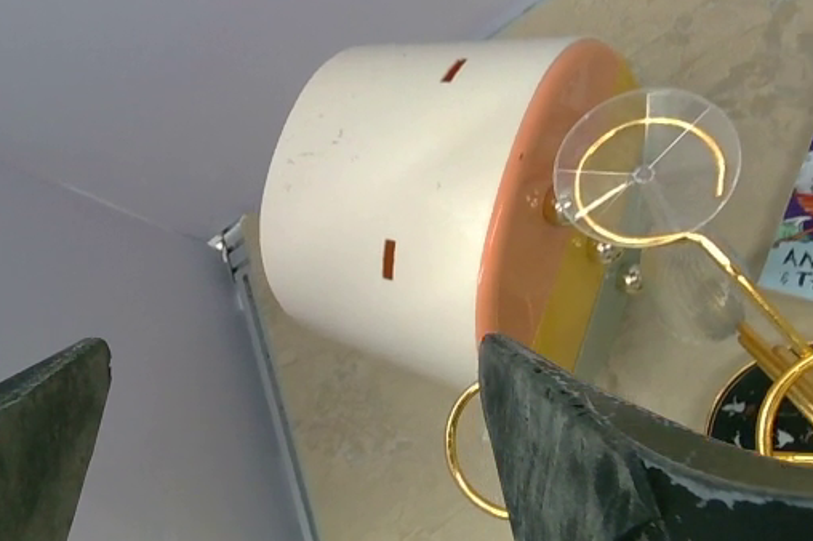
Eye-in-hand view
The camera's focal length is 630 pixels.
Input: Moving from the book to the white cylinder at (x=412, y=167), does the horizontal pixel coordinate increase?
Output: no
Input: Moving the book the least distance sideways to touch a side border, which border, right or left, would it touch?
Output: right
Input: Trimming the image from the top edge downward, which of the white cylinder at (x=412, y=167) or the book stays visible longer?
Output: the book
